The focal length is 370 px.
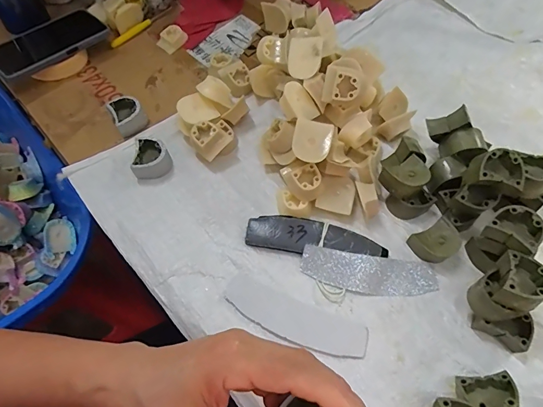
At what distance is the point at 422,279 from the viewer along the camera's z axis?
404mm

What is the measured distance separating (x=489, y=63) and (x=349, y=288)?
391mm

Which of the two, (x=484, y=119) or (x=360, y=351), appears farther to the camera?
(x=484, y=119)

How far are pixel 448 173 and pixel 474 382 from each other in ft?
0.718

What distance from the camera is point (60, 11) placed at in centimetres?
64.0

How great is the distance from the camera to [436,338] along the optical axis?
37.5 centimetres

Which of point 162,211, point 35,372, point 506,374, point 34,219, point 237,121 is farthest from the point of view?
point 34,219

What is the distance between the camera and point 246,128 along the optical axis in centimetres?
51.3

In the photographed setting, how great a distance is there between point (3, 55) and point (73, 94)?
0.172 metres

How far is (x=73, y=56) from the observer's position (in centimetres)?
54.0

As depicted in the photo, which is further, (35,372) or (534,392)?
(534,392)

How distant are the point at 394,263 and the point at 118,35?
547 millimetres

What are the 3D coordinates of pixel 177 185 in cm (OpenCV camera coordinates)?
(-11.7, -2.3, 46.5)

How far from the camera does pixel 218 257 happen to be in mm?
414

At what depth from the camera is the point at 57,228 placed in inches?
22.34

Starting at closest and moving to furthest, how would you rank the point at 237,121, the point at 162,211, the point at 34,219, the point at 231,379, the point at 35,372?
the point at 231,379 → the point at 35,372 → the point at 162,211 → the point at 237,121 → the point at 34,219

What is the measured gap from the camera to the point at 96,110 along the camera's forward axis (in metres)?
0.513

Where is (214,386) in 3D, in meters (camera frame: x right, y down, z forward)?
(-0.033, 0.106, 0.216)

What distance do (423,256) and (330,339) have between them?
0.141 metres

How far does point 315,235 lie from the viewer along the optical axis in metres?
0.419

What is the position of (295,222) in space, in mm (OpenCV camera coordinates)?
(27, 22, 429)

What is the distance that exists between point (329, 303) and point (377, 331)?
55 millimetres

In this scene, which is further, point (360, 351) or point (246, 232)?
point (246, 232)
